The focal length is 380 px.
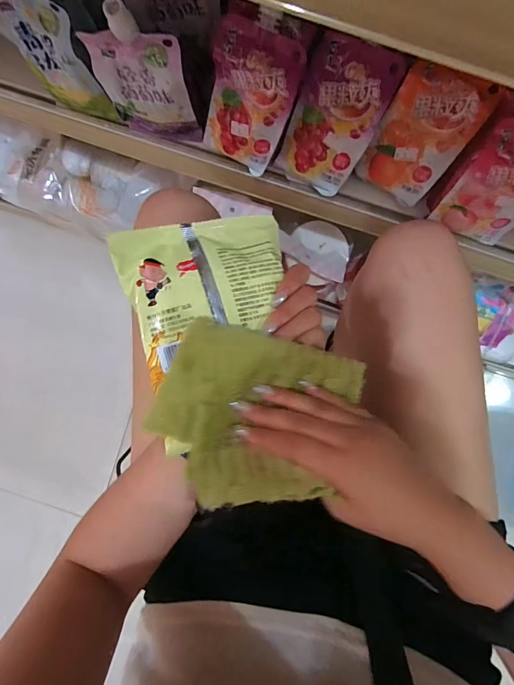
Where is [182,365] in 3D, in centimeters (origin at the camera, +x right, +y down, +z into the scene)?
(-5.4, 1.7, 27.3)

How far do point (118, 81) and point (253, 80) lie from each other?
0.12 metres

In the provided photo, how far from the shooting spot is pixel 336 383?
0.958 feet

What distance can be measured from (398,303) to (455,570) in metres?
0.22

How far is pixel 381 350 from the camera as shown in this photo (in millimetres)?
380

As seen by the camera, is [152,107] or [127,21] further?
[152,107]

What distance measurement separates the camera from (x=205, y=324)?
27.0 centimetres

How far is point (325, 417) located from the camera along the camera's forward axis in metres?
0.27

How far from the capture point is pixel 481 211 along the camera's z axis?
0.38 meters

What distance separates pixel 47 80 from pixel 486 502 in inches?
23.11

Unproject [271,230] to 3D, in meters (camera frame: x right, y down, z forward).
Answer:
(0.013, -0.097, 0.333)

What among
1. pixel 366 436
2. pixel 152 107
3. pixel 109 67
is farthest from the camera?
pixel 152 107

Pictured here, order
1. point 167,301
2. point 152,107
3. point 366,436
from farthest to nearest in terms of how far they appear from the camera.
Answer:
1. point 152,107
2. point 167,301
3. point 366,436

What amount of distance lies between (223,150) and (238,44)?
0.330 feet

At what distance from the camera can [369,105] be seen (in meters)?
0.35

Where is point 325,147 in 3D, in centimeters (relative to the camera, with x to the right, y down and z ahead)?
(6.8, -19.4, 38.2)

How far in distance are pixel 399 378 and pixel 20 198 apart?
0.63 metres

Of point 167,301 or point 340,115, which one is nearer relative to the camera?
point 167,301

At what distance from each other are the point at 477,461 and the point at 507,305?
425mm

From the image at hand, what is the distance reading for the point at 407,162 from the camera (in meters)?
0.38

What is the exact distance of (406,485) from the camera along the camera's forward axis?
24.9cm

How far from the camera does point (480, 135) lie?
1.132ft

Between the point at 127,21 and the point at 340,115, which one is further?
the point at 340,115
